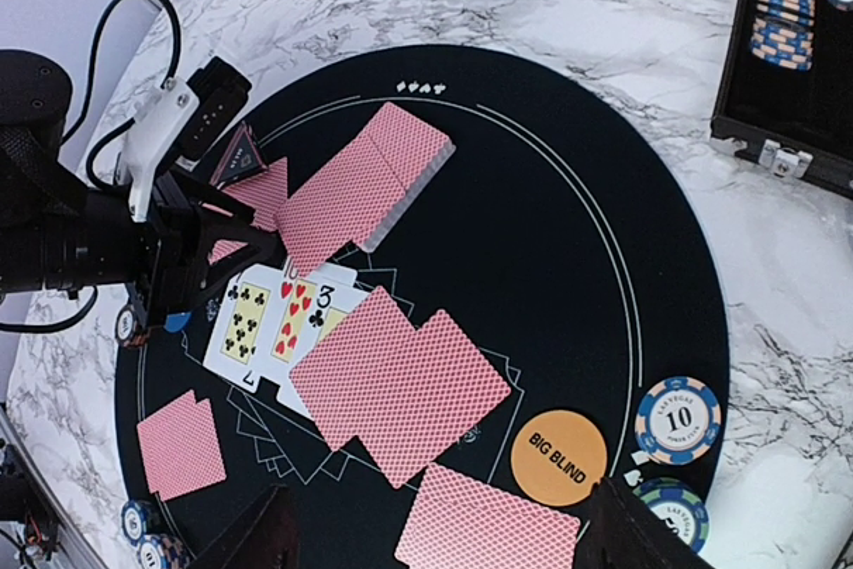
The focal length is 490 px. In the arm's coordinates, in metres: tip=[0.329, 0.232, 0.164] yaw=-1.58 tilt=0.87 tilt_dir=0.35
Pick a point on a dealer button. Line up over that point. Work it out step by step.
Dealer button: at (558, 458)
Spot straight below the gripper: (557, 462)
Offset right in the picture ≈ 0.000 m
Offset up in the picture ≈ 0.002 m
Picture right, in the arm's axes = (cos(yaw), sin(yaw)) = (cos(-1.58), sin(-1.58)) = (-0.009, -1.000)
Picture up, in the arm's axes = (-sin(yaw), cos(yaw)) = (1.000, -0.009)
Move = offset right * picture right + offset up * picture up = 0.000 * (-0.009, -1.000) + 0.002 * (1.000, -0.009) = (0.002, 0.000) m
Target = tip + move = (0.329, 0.232) + (0.002, 0.000) = (0.331, 0.232) m
Length of the move = sqrt(0.002^2 + 0.000^2) = 0.002 m
Lined up before the move (within 0.02 m)? 0.002 < 0.02, so yes
